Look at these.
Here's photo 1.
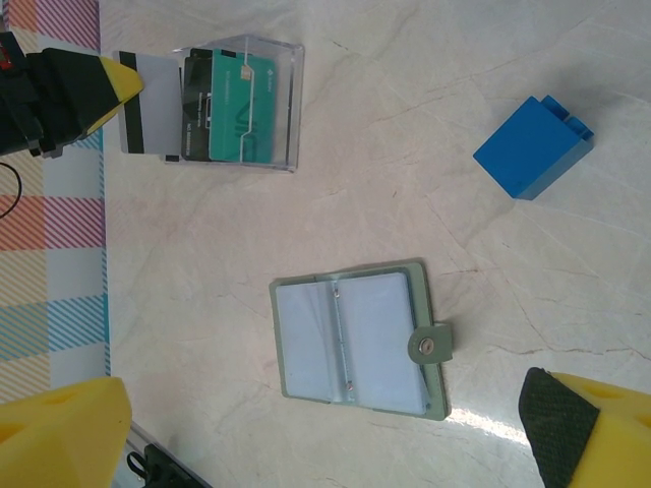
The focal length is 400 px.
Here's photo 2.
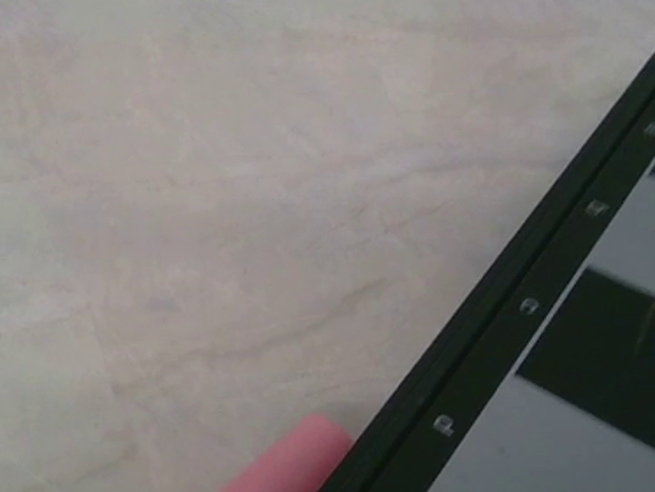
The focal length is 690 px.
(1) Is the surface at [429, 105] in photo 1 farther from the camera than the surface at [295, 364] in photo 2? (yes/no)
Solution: Yes
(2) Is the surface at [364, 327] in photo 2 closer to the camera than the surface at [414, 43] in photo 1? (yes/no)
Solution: Yes
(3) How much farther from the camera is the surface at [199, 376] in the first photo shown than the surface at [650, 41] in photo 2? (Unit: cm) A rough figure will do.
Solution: 16 cm
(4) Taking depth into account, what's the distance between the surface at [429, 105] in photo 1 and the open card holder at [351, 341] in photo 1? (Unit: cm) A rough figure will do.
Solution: 17 cm
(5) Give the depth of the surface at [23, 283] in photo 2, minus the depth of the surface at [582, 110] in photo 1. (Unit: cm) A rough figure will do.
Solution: 4 cm
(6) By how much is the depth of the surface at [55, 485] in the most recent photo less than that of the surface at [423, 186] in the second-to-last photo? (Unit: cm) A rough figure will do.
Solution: 8 cm
